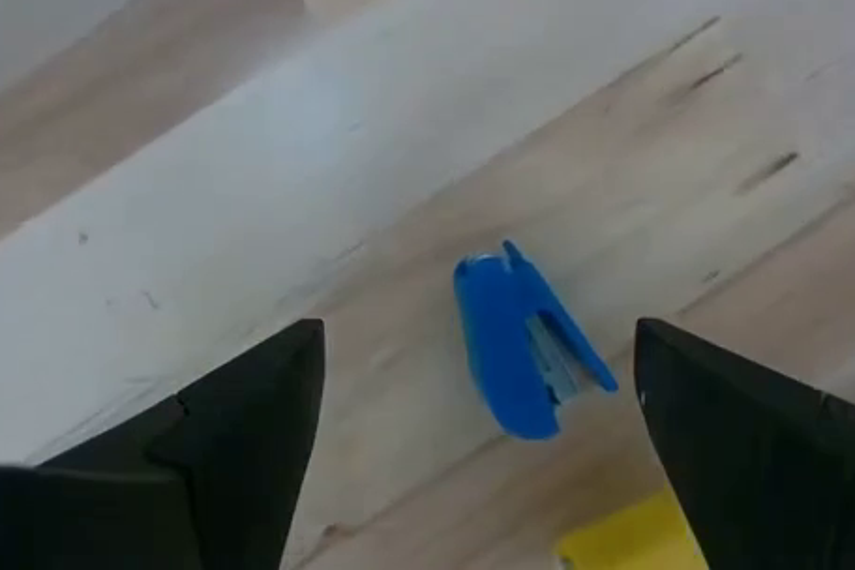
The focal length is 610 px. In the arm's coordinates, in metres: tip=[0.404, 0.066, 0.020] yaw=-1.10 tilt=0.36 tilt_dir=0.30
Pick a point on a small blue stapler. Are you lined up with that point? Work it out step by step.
Small blue stapler: at (524, 345)
Going straight down, the gripper lands at: (473, 332)
Error right in the image ≈ 0.011 m
Error up in the image ≈ -0.002 m
Image right, in the arm's axes = (cos(yaw), sin(yaw)) = (cos(-1.10), sin(-1.10)) = (0.454, -0.891)
Image up, in the arm's axes = (-sin(yaw), cos(yaw)) = (0.891, 0.454)
Move = error right × image right + error up × image up = 0.011 × (0.454, -0.891) + (-0.002) × (0.891, 0.454) = (0.003, -0.011) m
Goal = tip + move = (0.404, 0.066) + (0.003, -0.011) = (0.407, 0.055) m
Length of the move = √(0.003² + (-0.011)²) = 0.011 m
Lined up (within 0.02 m)? 0.011 < 0.02, so yes
